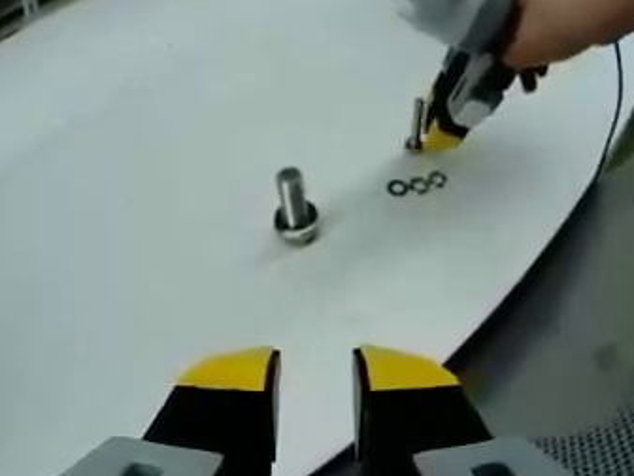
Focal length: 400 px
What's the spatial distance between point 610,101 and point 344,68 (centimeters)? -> 37.9 cm
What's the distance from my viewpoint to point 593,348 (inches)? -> 9.9 in
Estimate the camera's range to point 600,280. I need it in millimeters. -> 284 mm
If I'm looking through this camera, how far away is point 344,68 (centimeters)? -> 47.7 cm
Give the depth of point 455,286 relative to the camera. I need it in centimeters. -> 29.6 cm
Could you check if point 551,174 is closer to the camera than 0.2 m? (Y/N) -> N
